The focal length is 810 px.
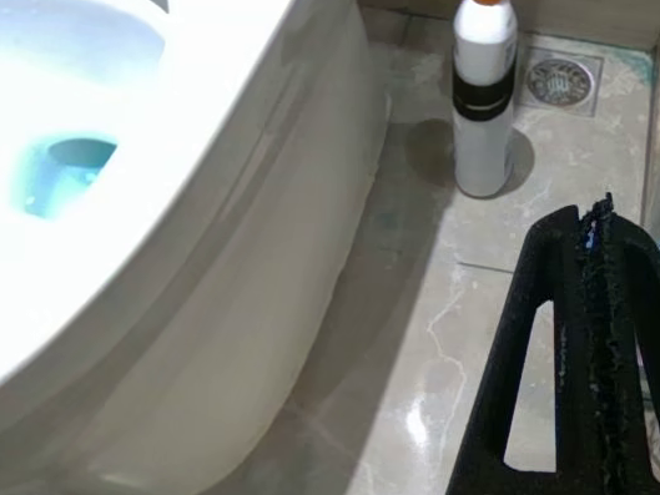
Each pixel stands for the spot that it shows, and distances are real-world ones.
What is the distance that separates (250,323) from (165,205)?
30.6 cm

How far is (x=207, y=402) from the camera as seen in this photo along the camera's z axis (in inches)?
26.54

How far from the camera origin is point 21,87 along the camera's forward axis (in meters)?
0.662

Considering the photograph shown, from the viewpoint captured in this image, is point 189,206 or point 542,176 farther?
point 542,176

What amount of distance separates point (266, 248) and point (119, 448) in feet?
0.647

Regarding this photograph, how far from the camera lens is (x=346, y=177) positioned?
85.1 cm

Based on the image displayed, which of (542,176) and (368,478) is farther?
(542,176)

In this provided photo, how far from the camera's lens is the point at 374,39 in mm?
1045

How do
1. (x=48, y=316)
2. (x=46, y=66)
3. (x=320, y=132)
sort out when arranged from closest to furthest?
(x=48, y=316) < (x=46, y=66) < (x=320, y=132)

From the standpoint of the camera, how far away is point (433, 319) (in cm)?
81.1

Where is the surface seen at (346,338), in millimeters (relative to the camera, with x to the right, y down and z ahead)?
(18, 90, 813)

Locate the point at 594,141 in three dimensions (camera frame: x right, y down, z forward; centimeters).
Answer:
(30.6, -12.5, 90.8)

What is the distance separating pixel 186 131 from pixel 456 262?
0.459 meters

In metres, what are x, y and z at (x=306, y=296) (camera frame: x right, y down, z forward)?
(-0.020, 0.046, 0.788)

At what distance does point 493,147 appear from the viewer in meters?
0.810

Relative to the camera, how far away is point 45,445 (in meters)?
0.443

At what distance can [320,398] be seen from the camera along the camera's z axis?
78.4 centimetres

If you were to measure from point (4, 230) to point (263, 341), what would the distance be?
0.703 feet

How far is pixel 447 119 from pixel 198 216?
0.566 meters

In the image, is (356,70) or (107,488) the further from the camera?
(356,70)

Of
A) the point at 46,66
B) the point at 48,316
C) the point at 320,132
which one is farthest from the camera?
the point at 320,132

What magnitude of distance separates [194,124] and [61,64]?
9.93 inches

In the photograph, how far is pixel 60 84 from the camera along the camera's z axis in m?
0.658
